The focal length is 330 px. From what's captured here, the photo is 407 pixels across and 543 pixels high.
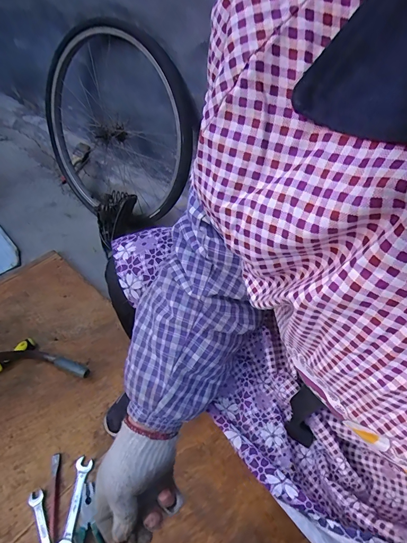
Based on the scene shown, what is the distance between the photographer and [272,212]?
0.165 meters

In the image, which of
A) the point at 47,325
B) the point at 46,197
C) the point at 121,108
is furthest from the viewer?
the point at 46,197

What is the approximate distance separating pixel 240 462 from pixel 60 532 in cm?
37.0

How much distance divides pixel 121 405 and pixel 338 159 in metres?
0.735

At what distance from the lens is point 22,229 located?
3.959 ft

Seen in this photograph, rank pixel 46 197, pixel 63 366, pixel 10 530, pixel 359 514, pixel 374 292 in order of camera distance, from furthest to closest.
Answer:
pixel 46 197, pixel 63 366, pixel 10 530, pixel 359 514, pixel 374 292

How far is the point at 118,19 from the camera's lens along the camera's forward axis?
0.982 meters

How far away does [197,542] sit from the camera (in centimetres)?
62.1

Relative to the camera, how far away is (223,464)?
27.76 inches

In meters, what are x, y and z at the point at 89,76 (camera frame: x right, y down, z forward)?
(-0.398, -0.678, 1.138)

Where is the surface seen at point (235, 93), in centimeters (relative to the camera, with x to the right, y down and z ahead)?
(1.6, -8.9, 16.3)

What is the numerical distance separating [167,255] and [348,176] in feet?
0.976

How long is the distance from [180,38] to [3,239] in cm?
88.5

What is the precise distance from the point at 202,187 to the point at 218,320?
0.596ft

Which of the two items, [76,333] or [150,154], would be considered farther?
[150,154]

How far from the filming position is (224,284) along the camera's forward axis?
33.9cm

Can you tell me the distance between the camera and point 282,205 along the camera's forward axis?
161mm

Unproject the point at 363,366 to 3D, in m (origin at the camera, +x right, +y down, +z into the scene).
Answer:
(0.087, 0.052, 0.178)

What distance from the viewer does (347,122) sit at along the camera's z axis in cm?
14.4

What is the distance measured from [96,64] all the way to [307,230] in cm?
122.8

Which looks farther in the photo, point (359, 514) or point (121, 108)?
point (121, 108)

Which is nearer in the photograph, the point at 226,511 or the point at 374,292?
the point at 374,292

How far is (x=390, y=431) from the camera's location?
200 mm
